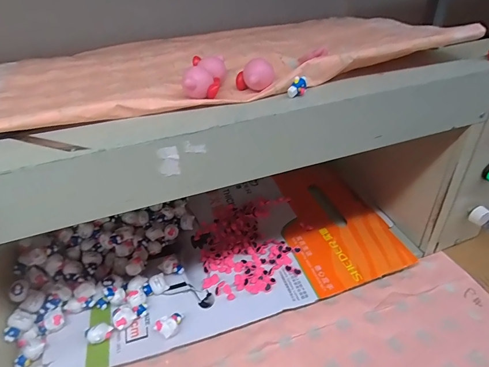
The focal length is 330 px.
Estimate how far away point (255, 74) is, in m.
0.297
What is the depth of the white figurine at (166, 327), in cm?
41.2
